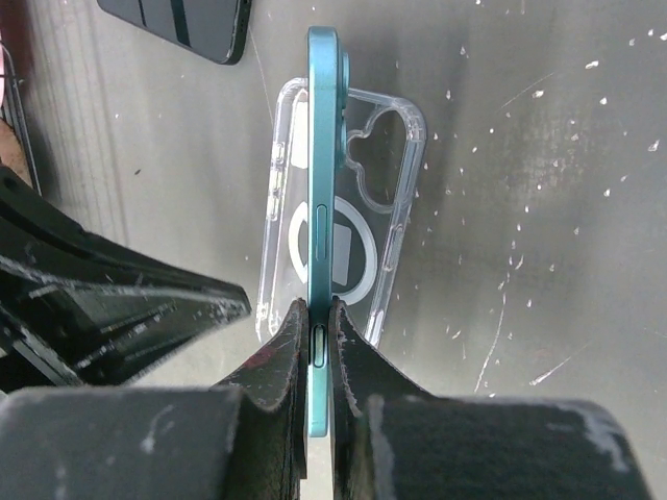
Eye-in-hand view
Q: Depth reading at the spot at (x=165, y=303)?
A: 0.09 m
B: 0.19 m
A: B
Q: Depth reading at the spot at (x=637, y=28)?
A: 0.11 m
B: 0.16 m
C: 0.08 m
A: A
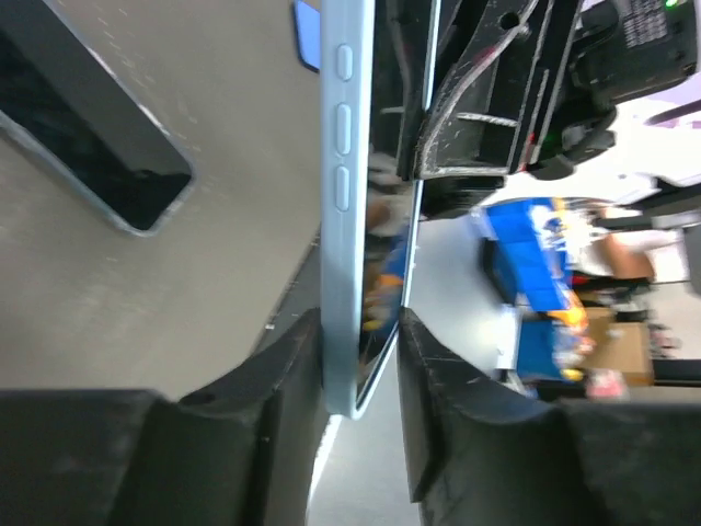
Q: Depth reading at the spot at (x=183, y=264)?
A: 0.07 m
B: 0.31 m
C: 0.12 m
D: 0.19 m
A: B
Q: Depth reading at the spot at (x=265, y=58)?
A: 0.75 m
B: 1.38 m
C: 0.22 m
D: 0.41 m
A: D
